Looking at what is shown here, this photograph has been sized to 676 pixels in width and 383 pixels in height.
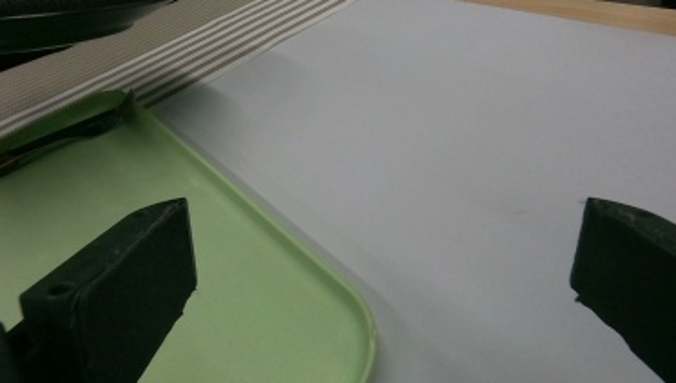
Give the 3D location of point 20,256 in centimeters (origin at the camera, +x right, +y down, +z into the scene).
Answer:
(-19.9, 4.1, 25.0)

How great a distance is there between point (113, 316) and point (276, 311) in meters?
0.132

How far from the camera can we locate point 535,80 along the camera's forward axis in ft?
0.941

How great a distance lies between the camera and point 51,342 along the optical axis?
56 mm

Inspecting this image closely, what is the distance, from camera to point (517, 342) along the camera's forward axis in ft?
0.528

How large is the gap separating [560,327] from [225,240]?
0.172m

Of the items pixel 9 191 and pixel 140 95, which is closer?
pixel 9 191

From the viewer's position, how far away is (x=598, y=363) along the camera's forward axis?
15.0 centimetres

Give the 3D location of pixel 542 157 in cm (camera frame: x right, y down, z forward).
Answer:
(12.2, -2.1, 23.1)

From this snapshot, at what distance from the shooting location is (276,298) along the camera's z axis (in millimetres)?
195

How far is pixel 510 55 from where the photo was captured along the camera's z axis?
317mm

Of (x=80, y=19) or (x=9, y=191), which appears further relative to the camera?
(x=9, y=191)

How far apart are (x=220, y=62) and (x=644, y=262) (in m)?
0.411

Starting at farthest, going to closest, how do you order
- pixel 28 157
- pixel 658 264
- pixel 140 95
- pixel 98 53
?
pixel 98 53, pixel 140 95, pixel 28 157, pixel 658 264

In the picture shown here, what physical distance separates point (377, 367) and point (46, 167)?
1.016ft

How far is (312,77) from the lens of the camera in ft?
1.153

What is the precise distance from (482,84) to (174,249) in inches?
10.78

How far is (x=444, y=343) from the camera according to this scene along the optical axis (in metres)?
0.166

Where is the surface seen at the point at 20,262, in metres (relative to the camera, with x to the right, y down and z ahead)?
(-0.196, 0.044, 0.246)

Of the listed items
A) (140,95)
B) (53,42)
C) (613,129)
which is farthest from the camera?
(140,95)

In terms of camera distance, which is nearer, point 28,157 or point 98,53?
point 28,157

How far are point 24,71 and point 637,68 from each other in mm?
655

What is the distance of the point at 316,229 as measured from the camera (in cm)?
22.5
